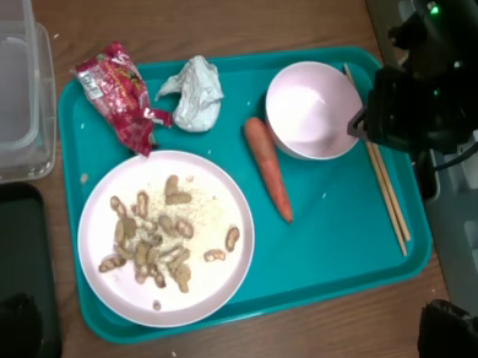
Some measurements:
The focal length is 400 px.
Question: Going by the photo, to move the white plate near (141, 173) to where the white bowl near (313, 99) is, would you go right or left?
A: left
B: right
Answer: B: right

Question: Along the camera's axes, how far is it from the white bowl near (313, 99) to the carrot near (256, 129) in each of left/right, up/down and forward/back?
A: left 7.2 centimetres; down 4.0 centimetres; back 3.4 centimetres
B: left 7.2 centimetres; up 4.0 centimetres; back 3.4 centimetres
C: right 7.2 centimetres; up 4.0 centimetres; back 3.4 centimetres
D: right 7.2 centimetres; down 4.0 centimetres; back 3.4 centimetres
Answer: A: left 7.2 centimetres; down 4.0 centimetres; back 3.4 centimetres

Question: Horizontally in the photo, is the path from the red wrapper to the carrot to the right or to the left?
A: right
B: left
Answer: A: right

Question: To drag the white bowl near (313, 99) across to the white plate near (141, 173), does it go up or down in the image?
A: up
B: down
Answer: B: down

